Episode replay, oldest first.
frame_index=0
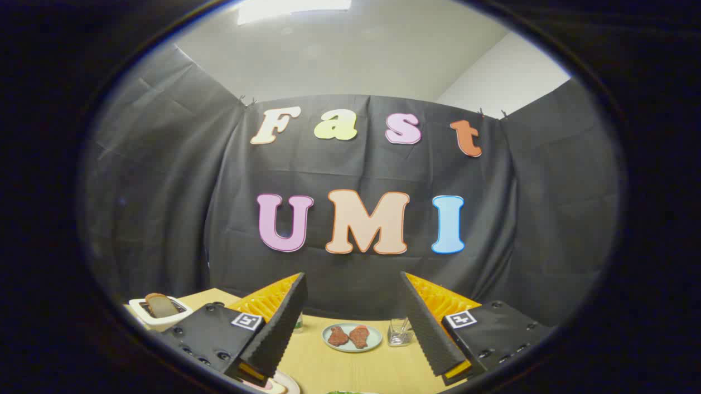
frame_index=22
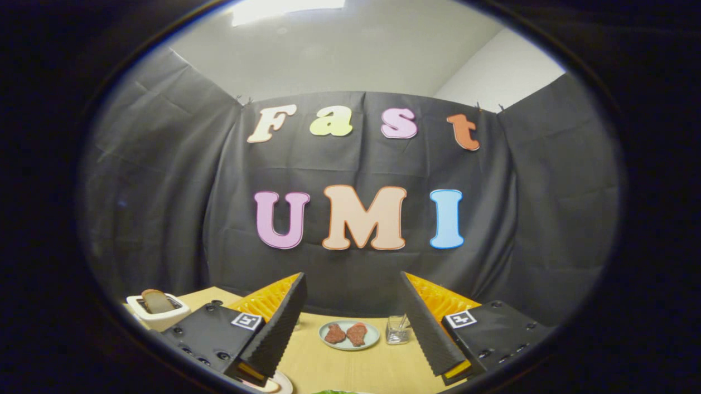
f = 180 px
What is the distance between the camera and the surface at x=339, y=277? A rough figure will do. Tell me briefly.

Around 28in.

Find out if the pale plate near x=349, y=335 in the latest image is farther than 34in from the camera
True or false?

false

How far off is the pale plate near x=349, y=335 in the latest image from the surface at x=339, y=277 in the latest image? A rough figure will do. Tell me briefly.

About 12in apart.

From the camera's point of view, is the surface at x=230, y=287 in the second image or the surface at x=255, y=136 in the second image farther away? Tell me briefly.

Farther: the surface at x=255, y=136 in the second image

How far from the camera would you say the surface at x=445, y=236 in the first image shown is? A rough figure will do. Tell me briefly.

I'd say 28in.

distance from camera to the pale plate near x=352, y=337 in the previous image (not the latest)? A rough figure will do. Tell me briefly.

Its depth is about 17in.

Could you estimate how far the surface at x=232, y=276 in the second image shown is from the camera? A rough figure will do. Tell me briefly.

Estimated at 28in.

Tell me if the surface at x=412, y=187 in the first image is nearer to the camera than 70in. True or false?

true

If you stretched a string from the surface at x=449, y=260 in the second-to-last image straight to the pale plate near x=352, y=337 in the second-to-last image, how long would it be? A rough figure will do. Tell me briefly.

Roughly 21in.

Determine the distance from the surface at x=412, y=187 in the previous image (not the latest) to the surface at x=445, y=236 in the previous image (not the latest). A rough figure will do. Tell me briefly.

The distance is about 11in.

